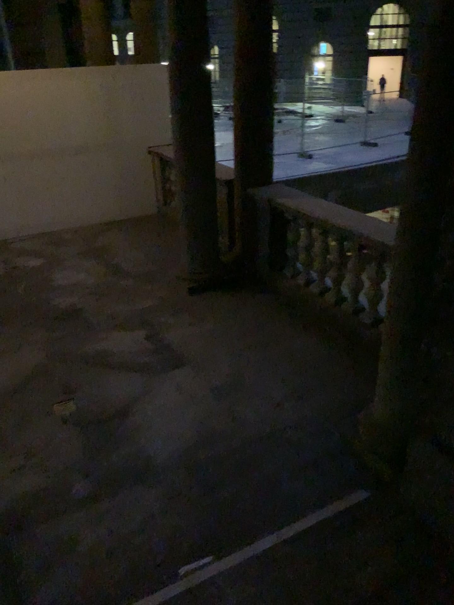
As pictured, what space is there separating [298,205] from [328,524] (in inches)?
113

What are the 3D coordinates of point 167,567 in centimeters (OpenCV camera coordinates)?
(-28, 132, 243)

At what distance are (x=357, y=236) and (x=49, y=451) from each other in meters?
2.70

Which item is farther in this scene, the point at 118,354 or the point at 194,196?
the point at 194,196

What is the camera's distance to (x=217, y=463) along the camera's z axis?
3.07 metres

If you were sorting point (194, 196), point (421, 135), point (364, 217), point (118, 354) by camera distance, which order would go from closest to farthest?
point (421, 135), point (364, 217), point (118, 354), point (194, 196)

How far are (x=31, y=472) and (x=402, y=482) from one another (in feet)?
6.96

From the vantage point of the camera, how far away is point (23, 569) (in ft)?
8.00

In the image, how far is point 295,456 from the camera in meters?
3.11

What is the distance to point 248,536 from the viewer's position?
101 inches

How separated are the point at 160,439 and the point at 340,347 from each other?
1714 mm

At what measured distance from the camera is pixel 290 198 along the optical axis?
468 cm

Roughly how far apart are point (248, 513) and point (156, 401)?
3.89ft

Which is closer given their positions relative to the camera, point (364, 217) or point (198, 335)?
point (364, 217)

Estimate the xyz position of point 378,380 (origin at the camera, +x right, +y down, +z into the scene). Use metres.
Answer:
(0.88, 0.49, 2.91)

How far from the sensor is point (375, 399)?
299cm

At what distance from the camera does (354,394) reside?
11.9 feet

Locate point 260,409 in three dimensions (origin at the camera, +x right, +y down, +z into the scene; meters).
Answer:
(0.24, 0.80, 3.53)

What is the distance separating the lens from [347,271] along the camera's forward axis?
422 centimetres

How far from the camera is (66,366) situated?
4.08 m

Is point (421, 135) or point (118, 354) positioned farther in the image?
point (118, 354)

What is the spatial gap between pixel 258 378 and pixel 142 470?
1.19 m

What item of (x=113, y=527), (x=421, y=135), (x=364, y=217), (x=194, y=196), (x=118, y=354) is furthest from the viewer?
(x=194, y=196)
